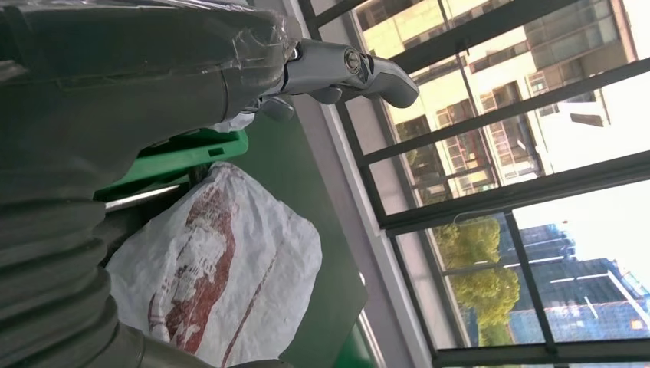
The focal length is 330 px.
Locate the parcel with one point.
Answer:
(222, 284)

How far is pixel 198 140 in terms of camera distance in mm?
359

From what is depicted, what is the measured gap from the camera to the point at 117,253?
26.7 centimetres
